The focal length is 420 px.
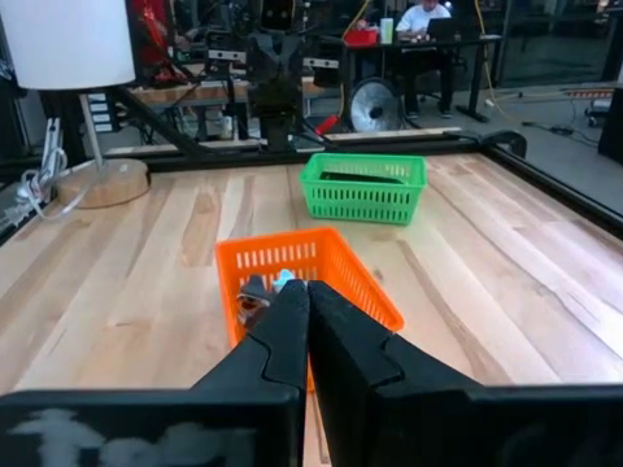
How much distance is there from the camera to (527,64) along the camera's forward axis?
472.4cm

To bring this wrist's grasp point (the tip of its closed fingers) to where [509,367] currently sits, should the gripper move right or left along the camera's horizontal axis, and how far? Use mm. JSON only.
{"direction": "right", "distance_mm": 144}

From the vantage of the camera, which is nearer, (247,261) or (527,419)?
(527,419)

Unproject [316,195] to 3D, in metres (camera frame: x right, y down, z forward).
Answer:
(0.004, -0.048, 0.532)

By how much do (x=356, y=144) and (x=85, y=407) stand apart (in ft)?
2.63

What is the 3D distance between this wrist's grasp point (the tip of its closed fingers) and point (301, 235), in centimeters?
28.3

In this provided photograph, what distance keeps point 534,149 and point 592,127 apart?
2.990ft

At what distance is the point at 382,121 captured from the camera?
3.45 metres

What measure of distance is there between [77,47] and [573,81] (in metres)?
5.47

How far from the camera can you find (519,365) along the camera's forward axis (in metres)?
0.33

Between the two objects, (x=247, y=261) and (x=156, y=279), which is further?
(x=156, y=279)

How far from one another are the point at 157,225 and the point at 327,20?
357mm

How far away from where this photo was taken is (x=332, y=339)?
8.0cm

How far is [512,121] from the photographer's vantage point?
4236 mm

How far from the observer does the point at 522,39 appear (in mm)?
4606

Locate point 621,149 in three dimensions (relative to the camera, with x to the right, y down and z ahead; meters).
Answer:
(2.167, -0.590, 3.152)

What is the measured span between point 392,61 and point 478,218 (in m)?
3.82

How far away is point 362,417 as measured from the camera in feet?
0.22

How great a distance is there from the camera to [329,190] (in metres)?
0.53

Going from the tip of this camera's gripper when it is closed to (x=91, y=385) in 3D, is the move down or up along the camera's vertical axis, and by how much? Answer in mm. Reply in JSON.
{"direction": "down", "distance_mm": 96}

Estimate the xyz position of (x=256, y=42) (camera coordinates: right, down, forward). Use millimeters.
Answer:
(-70, -238, 518)

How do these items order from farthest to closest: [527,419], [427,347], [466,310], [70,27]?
[70,27] > [466,310] > [427,347] > [527,419]

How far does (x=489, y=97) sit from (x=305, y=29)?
16.124 feet

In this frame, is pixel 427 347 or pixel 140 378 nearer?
pixel 140 378

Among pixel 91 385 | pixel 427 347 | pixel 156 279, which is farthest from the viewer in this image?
pixel 156 279

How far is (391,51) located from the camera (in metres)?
3.89

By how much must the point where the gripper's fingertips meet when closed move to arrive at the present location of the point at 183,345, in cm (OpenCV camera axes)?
(-10.6, 7.4, 22.9)
